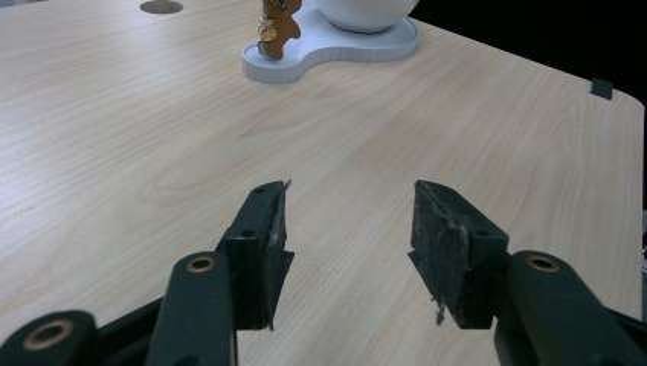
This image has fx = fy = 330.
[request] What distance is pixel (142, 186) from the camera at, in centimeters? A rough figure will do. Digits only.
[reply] 20
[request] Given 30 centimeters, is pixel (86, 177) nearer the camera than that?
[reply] yep
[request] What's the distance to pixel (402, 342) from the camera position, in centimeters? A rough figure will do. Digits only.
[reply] 15
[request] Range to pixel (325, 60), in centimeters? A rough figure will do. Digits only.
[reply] 34
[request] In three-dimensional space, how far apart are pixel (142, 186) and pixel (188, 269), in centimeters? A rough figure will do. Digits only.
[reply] 15
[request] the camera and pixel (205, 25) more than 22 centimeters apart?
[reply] yep
